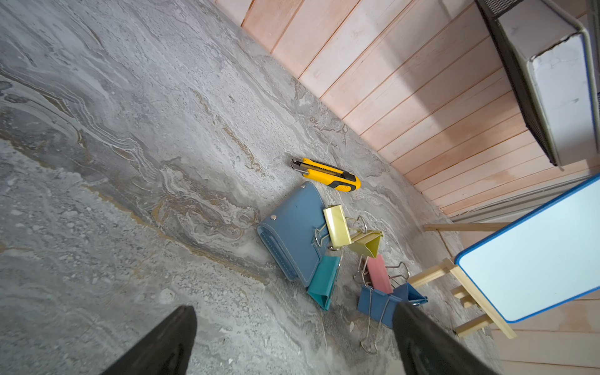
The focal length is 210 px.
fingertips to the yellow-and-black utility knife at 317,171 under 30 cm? yes
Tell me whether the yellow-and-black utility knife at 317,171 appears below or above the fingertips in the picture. above
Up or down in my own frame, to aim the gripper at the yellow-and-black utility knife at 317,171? down
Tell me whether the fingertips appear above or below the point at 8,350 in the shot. above
